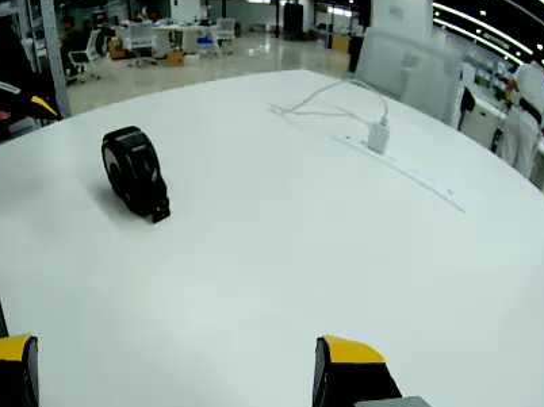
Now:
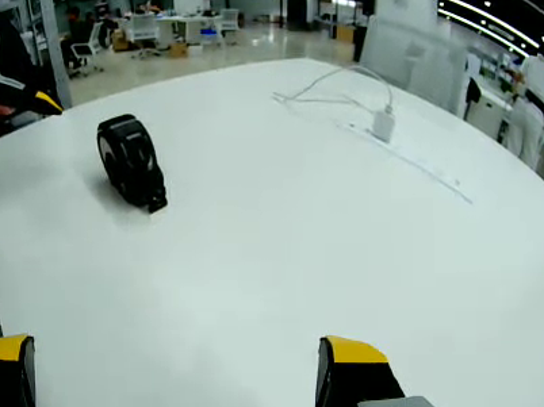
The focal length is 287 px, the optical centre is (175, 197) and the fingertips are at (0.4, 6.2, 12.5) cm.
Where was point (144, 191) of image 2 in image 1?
[148, 201]
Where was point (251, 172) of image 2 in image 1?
[250, 183]
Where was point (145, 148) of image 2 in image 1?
[150, 159]
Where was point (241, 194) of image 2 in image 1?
[241, 203]
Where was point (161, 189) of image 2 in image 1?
[165, 199]
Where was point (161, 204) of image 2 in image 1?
[165, 214]
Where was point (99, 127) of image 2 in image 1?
[104, 138]
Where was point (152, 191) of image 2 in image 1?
[156, 201]
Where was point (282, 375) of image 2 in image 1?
[280, 377]
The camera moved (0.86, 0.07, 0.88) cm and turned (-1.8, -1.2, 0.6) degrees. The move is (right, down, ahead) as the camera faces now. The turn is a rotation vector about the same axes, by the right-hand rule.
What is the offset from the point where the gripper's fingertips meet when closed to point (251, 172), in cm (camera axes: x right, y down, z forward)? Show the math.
In image 1: (250, 183)
Lens distortion: small
Corrected for the turn = (250, 183) rotated by (1.8, 1.2, -0.6) degrees = (256, 173)
Disparity in x = 256 − 251 = 5 px, too small to triangulate
Depth ≈ 33.1 cm
Right of the camera = (x − centre x) × depth ÷ focal length = (251 − 175) × 33.1 ÷ 287 = 8.8 cm
Down from the camera = (y − centre y) × depth ÷ focal length = (172 − 197) × 33.1 ÷ 287 = -2.9 cm
Offset = (right, down, depth) − fingertips = (8.8, -2.9, 33.1) − (0.4, 6.2, 12.5) = (8.4, -9.1, 20.6) cm
Is that point where the fingertips would close? no
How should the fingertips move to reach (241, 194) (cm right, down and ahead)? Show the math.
In image 1: (241, 203)
Lens distortion: small
Corrected for the turn = (241, 203) rotated by (1.8, 1.2, -0.6) degrees = (247, 193)
Disparity in x = 247 − 241 = 6 px, too small to triangulate
Depth ≈ 30.3 cm
Right of the camera = (x − centre x) × depth ÷ focal length = (241 − 175) × 30.3 ÷ 287 = 7.0 cm
Down from the camera = (y − centre y) × depth ÷ focal length = (194 − 197) × 30.3 ÷ 287 = -0.3 cm
Offset = (right, down, depth) − fingertips = (7.0, -0.3, 30.3) − (0.4, 6.2, 12.5) = (6.6, -6.5, 17.8) cm
Is that point where the fingertips would close? no
